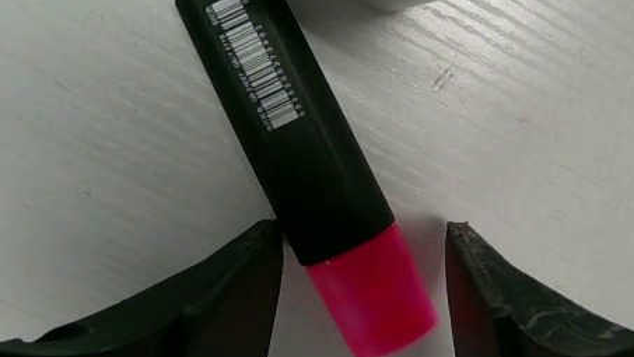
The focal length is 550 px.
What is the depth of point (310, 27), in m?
0.141
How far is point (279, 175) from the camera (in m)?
0.134
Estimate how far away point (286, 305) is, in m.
0.157
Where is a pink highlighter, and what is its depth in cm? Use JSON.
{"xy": [284, 112], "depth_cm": 13.1}
